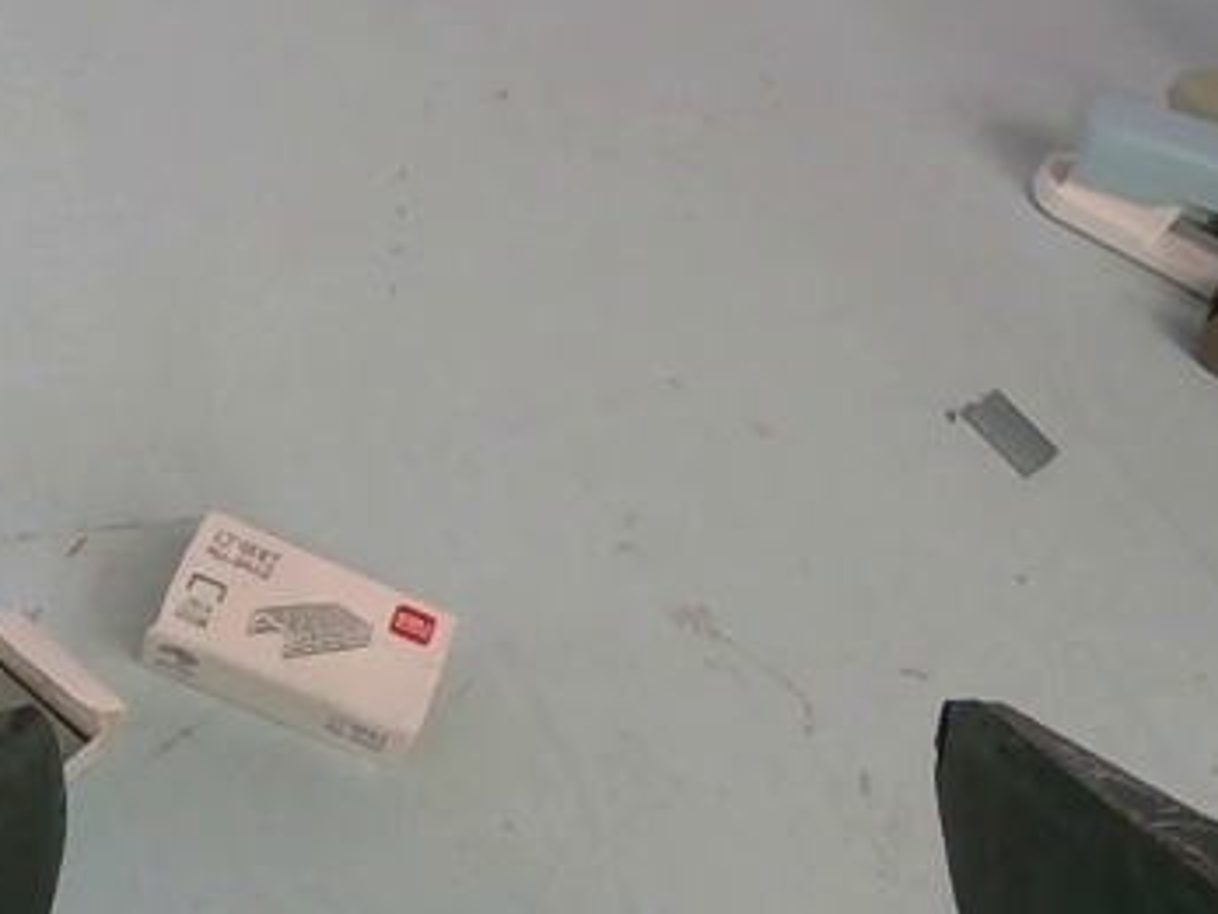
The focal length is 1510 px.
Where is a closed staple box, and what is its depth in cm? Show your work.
Location: (302, 635)
Edge pixels: (170, 582), (431, 700)
Apparent size = √((431 − 170)² + (700 − 582)²) = 286 px
Physical size ≈ 5.4 cm
Depth = focal length × physical size / apparent size = 1510 × 5.4 / 286 = 28.5 cm
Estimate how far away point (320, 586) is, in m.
0.295
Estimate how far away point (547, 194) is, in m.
0.425
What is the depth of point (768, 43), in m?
0.515
